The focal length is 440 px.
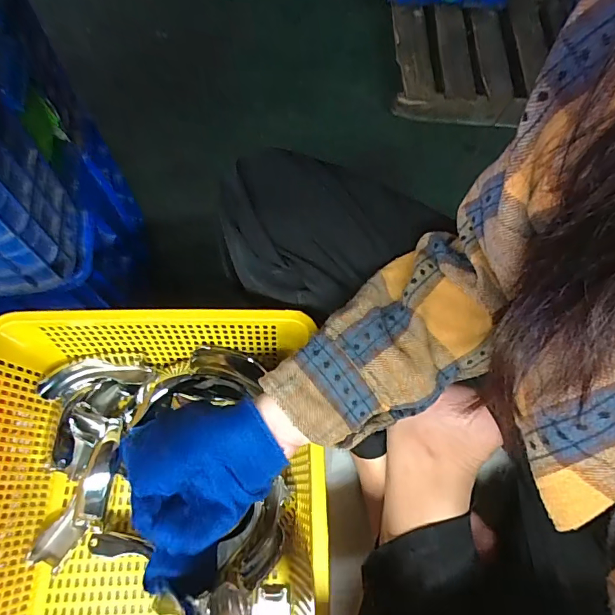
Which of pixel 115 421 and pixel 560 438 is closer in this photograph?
pixel 560 438

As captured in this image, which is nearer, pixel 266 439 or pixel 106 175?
pixel 266 439

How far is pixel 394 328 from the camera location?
368 millimetres

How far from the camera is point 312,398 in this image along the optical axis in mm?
348

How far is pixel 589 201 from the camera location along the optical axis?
0.207 metres

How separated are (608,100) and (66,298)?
2.507 ft

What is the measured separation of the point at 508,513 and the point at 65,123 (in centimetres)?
89.1

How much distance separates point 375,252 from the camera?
43.3 centimetres

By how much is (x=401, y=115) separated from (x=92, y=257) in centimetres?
99.5

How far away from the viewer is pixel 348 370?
1.153ft

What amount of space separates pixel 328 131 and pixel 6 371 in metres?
1.103

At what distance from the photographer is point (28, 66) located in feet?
2.089

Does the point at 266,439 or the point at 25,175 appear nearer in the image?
the point at 266,439

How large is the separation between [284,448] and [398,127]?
1.226 metres

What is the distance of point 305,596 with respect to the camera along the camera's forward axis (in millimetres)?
411

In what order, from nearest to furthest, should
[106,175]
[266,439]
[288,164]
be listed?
[266,439], [288,164], [106,175]

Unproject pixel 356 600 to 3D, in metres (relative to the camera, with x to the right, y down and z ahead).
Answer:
(0.050, 0.300, 0.450)

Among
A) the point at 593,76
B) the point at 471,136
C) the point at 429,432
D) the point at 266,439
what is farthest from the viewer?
the point at 471,136

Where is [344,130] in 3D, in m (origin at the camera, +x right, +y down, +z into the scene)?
(0.110, -0.523, 1.299)

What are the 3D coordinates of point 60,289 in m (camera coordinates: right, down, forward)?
(-0.400, -0.029, 0.712)

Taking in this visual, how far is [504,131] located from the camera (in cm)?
137.3

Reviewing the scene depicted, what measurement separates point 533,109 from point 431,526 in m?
0.325

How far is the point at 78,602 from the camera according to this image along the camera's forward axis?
0.431 metres
